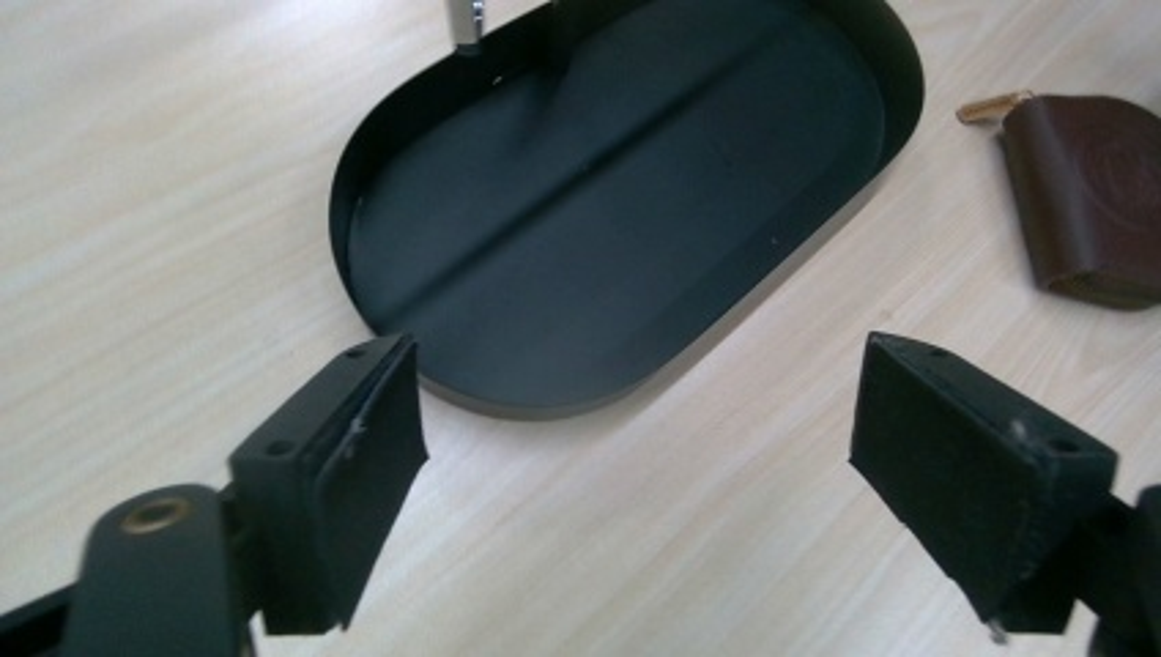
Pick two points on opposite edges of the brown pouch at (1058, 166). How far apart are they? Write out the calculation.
Actual size ≈ 9.8 cm
Edges: (1058, 97), (1058, 294)
Size in the image = 294 − 97 = 197 px
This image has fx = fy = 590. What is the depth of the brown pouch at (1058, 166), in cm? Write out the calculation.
Depth = focal length × actual size / size in the image = 590 × 9.8 / 197 = 29.4 cm
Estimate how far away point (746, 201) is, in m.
0.28
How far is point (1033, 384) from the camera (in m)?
0.27
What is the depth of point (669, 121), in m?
0.28
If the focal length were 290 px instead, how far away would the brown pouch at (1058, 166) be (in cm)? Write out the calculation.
Depth = focal length × actual size / size in the image = 290 × 9.8 / 197 = 14.4 cm
